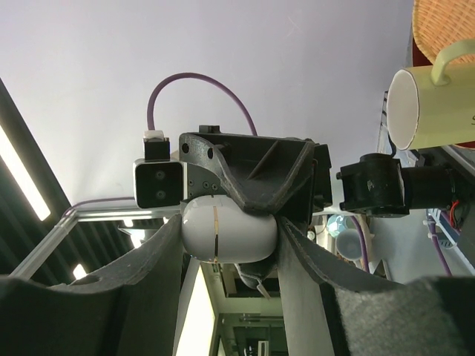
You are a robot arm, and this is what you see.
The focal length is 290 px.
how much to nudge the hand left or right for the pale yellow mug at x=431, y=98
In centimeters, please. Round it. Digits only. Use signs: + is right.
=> 18
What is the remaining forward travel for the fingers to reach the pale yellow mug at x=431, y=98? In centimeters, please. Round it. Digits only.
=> 14
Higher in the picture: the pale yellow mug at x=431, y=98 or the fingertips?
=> the pale yellow mug at x=431, y=98
